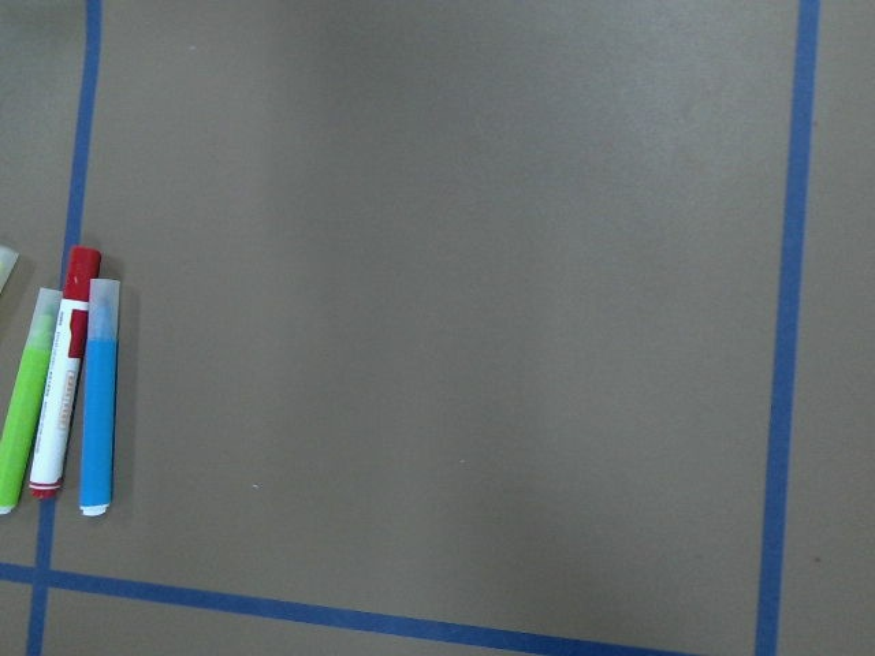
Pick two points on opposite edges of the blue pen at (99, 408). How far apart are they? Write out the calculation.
Real size ≈ 13.3 cm
Opposite edges: (95, 516), (104, 279)
Size in the image = √((104 - 95)² + (516 - 279)²) = 237 px
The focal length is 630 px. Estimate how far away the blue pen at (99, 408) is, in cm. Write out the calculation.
Depth = focal length · real size / size in the image = 630 · 13.3 / 237 = 35.4 cm
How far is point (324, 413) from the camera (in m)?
0.35
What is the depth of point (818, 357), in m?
0.31
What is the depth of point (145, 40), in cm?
37.7
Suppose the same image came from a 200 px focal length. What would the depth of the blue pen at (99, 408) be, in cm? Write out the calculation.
Depth = focal length · real size / size in the image = 200 · 13.3 / 237 = 11.2 cm
